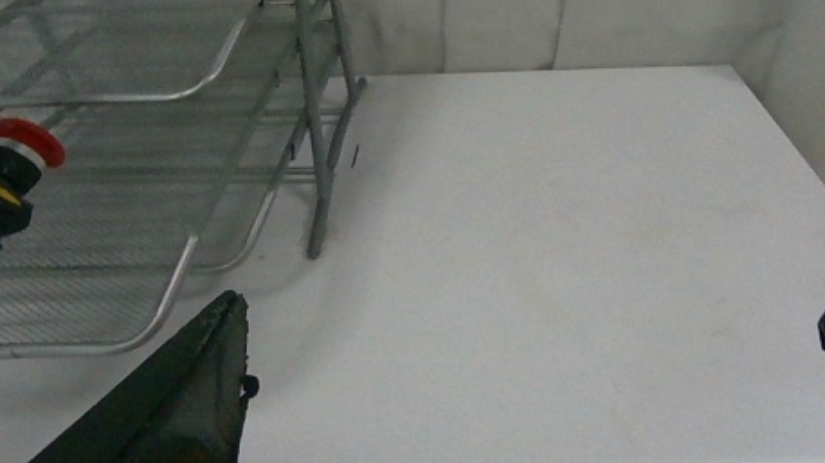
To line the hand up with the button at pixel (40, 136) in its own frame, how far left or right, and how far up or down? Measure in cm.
Left by 25.4 cm, down by 14.4 cm
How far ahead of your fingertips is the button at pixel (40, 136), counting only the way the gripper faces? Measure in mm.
Approx. 288 mm
